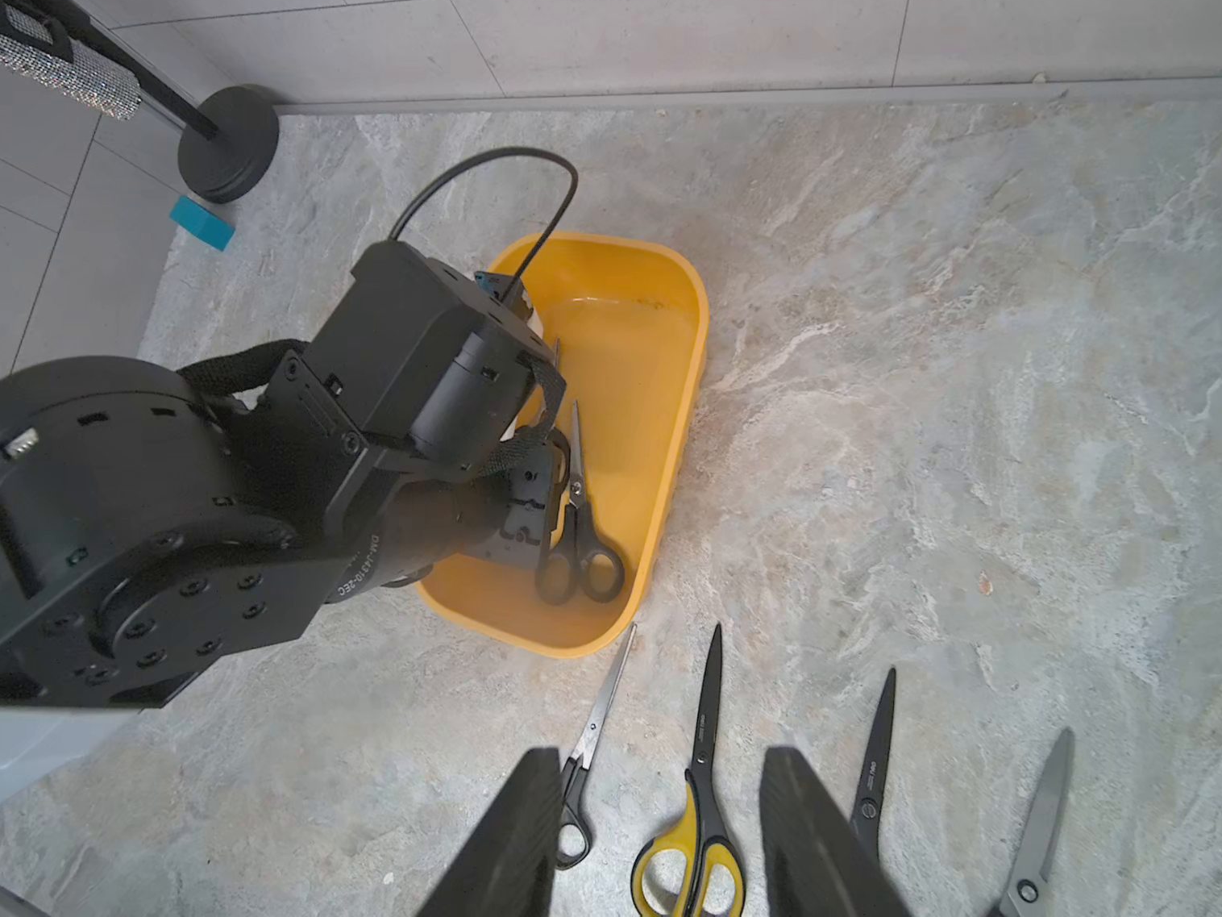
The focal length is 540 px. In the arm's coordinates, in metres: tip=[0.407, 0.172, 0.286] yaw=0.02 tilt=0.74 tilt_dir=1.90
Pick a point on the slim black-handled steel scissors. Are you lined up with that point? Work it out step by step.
Slim black-handled steel scissors: pixel (578, 767)
Where the gripper would land if it went straight down: (770, 647)
Gap right in the picture ≈ -0.132 m
Gap up in the picture ≈ -0.077 m
Picture right, in the arm's axes = (cos(yaw), sin(yaw)) = (cos(0.02), sin(0.02)) = (1.000, 0.020)
Picture up, in the arm's axes = (-sin(yaw), cos(yaw)) = (-0.020, 1.000)
Move = gap right · picture right + gap up · picture up = -0.132 · (1.000, 0.020) + (-0.077) · (-0.020, 1.000) = (-0.130, -0.080) m
Target = tip + move = (0.407, 0.172) + (-0.130, -0.080) = (0.277, 0.092) m
Distance to move = √((-0.130)² + (-0.080)²) = 0.153 m
Lined up (within 0.02 m)? 0.153 ≥ 0.02, so no
